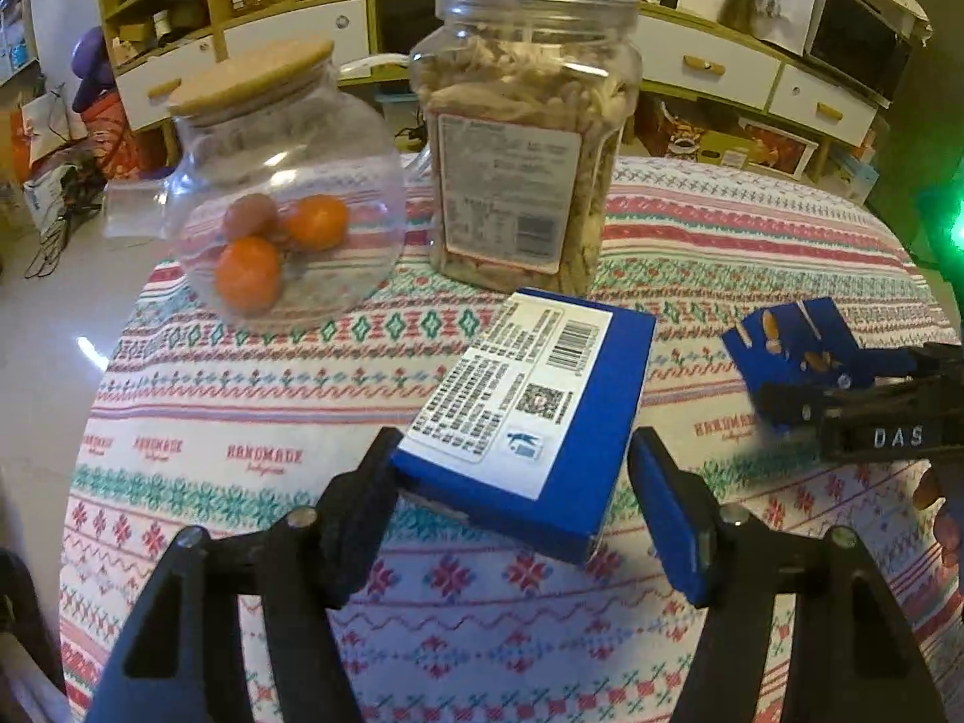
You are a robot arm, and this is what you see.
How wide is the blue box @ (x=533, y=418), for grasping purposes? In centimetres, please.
5.5 cm
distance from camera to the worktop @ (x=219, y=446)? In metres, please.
0.145 m
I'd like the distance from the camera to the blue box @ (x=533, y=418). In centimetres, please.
10.8 cm
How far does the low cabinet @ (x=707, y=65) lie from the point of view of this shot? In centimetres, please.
75.9 cm
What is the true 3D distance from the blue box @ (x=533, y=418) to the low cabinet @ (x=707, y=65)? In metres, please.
1.036 m
